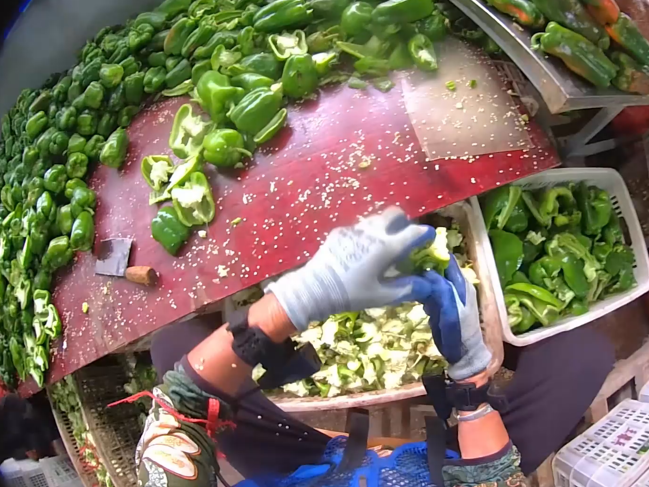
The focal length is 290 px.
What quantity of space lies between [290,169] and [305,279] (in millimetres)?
301

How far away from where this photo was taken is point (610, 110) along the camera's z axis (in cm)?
35.0

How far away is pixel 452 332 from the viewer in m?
0.271

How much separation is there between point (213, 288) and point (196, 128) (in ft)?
1.053

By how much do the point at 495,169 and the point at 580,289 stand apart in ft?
1.164

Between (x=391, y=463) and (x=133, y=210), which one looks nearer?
(x=391, y=463)

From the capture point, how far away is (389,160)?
478 millimetres

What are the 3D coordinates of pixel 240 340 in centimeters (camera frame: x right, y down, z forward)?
(-7.9, 8.4, 24.4)

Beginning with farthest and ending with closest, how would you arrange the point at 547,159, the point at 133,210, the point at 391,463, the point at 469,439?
the point at 133,210 → the point at 547,159 → the point at 391,463 → the point at 469,439

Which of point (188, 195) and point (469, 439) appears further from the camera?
point (188, 195)

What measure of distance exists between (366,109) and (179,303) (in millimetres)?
499

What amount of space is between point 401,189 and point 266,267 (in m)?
0.253

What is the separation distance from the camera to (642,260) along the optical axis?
0.401m

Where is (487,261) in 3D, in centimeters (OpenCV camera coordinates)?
(29.6, 3.1, 47.2)

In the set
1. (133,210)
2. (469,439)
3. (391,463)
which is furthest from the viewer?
(133,210)

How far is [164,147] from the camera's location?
590 mm

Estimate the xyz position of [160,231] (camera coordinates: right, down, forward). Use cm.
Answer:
(-30.7, -2.5, 47.6)

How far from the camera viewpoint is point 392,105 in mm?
509

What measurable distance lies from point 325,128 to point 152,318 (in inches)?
19.23

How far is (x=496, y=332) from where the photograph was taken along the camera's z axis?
440 mm

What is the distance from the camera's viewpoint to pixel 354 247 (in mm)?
261

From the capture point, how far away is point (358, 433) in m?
0.376
